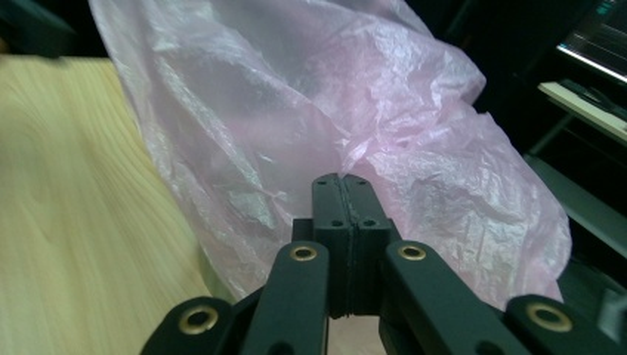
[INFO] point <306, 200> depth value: 5.8 inches
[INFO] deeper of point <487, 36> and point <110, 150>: Point <487, 36>
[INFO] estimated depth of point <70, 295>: 9.9 inches
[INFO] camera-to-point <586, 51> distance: 55.9 inches
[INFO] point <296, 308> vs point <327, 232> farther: Point <327, 232>
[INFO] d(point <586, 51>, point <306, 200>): 72.9 inches
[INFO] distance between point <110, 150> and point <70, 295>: 7.1 inches
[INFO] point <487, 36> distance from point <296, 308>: 75.4 inches
